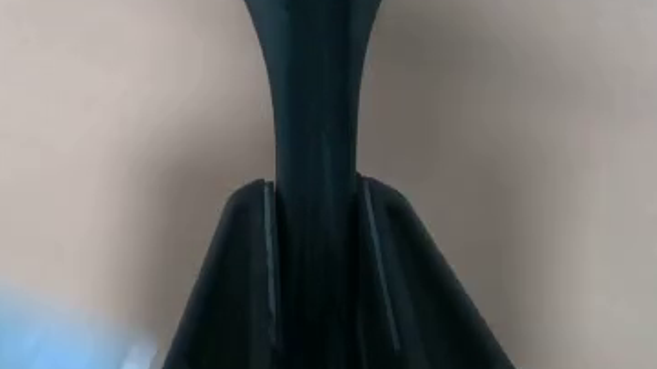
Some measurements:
**Determine whether point column 95, row 68 is positioned at a distance of less than 4.3 inches from the camera. Return a boolean.**
False

**Determine whether point column 174, row 41 is positioned at a distance of less than 4 inches from the camera. Return a boolean.**
False

**Determine whether point column 455, row 154 is positioned at a distance of less than 10 inches from the camera. Return a boolean.**
True

**Determine whether point column 619, row 66 is positioned at a distance of less than 4.4 inches from the camera. Return a boolean.**
False

**Determine whether point column 154, row 39 is positioned at a distance of less than 3 inches from the camera. Return a boolean.**
False

